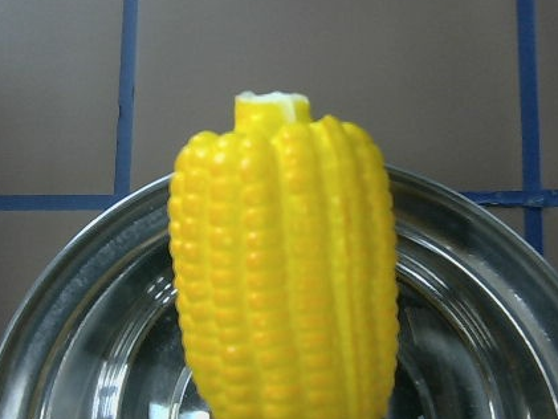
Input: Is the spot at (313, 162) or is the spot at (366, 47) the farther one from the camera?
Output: spot at (366, 47)
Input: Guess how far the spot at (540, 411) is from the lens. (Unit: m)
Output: 0.235
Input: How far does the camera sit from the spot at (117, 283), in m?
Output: 0.252
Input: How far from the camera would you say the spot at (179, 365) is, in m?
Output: 0.306
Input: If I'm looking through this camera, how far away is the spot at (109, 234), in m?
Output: 0.241
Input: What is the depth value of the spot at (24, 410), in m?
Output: 0.234
